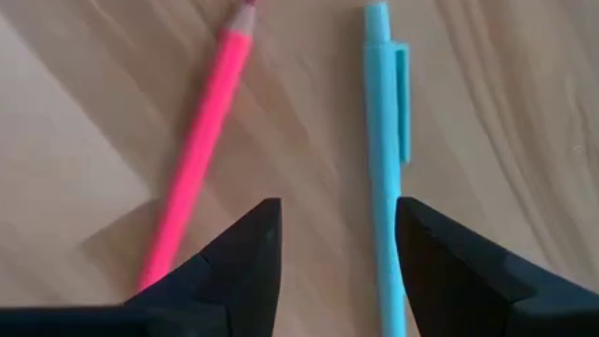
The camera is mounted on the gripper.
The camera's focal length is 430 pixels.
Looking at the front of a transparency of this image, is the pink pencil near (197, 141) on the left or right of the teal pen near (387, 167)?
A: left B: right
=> A: left
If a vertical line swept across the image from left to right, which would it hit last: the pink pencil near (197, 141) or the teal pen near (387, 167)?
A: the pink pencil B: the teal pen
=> B: the teal pen
